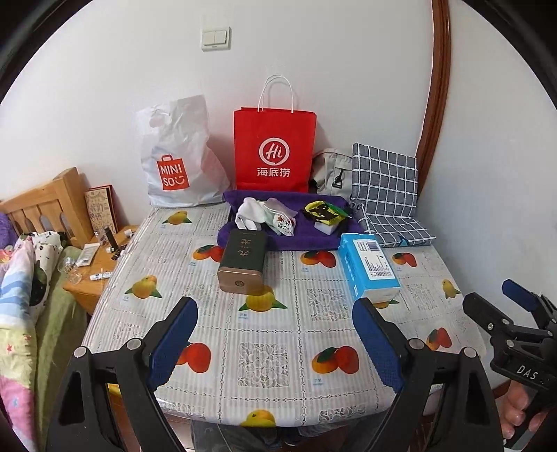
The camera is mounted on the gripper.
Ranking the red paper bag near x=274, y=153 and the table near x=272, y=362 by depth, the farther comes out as the red paper bag.
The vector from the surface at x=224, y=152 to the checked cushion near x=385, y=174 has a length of 52.8cm.
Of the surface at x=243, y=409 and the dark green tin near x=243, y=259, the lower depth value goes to the surface at x=243, y=409.
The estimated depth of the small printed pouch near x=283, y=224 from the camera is 52.0cm.
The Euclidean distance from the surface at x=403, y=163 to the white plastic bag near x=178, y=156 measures 67.8cm.
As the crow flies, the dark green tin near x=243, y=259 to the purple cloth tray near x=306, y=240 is 16.5cm.
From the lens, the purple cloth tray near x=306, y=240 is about 47.9cm away.
